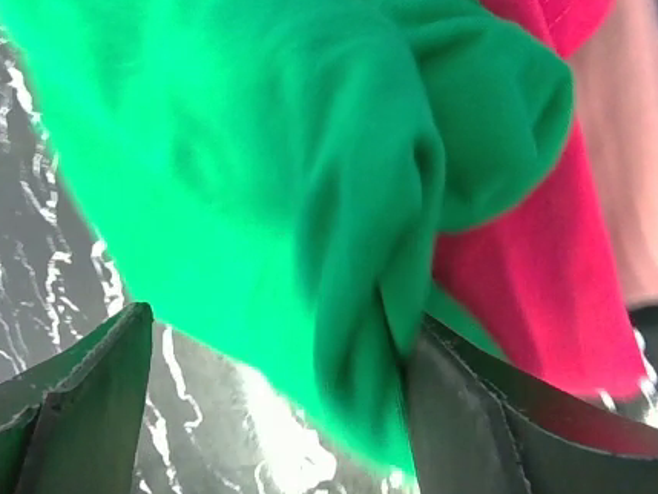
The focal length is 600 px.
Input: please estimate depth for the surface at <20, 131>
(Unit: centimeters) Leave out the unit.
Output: 40.9
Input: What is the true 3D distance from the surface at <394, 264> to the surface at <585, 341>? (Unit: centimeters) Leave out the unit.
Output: 9.6
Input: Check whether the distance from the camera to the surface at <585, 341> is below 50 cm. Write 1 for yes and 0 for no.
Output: 1
